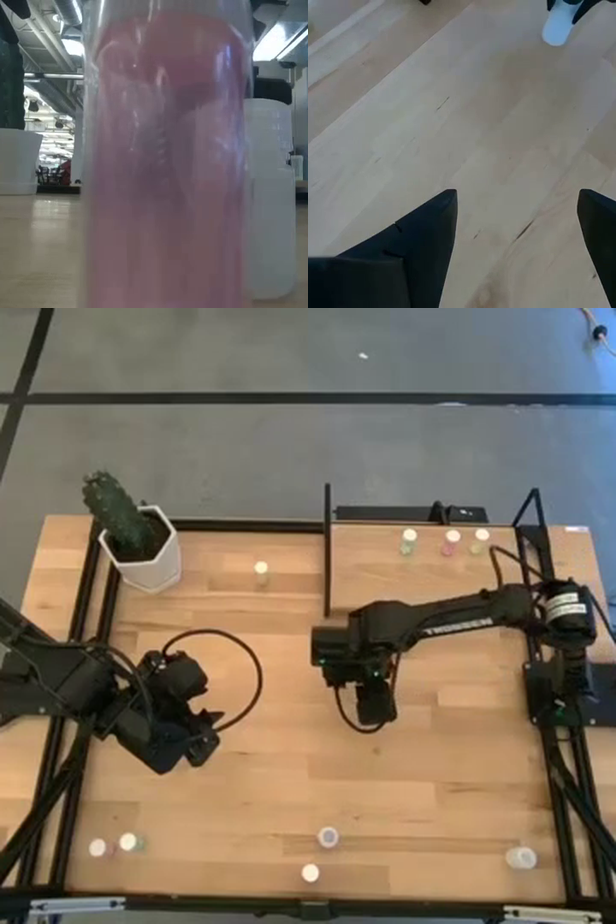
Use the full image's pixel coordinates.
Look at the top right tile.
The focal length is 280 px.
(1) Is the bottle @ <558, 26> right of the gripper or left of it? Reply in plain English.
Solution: I'm going with right.
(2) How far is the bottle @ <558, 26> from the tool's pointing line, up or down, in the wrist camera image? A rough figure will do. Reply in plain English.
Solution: Just 9 cm up.
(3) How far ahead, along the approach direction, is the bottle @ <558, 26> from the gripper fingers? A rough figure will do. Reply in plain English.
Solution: 28 cm in the pointing direction.
